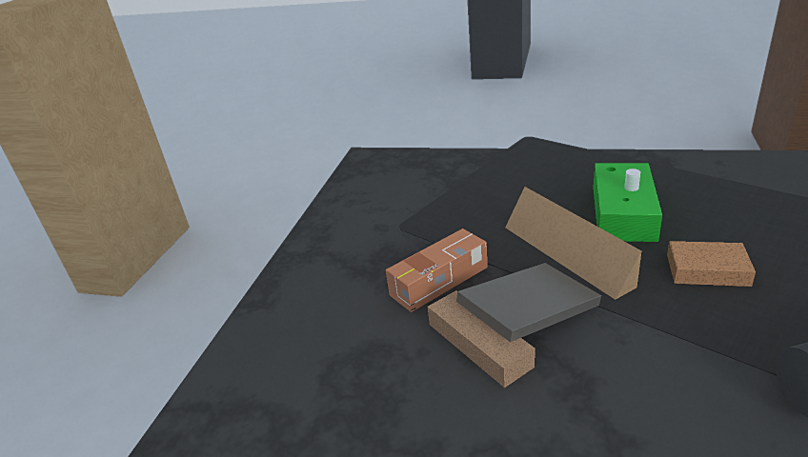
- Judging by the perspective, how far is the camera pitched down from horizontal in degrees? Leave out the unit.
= 33
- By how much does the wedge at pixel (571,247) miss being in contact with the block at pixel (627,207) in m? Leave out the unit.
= 0.030
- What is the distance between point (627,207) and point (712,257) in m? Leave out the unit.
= 0.095
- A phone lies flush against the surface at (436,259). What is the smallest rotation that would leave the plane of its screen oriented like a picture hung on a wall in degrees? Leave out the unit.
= 90
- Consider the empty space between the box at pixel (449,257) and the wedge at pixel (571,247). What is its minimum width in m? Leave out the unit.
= 0.060
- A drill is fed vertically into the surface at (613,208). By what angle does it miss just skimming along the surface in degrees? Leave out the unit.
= 89
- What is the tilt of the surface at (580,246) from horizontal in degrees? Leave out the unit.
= 56
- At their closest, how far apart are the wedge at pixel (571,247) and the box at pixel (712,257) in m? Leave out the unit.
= 0.034
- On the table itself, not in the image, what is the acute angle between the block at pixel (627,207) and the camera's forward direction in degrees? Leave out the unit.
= 16
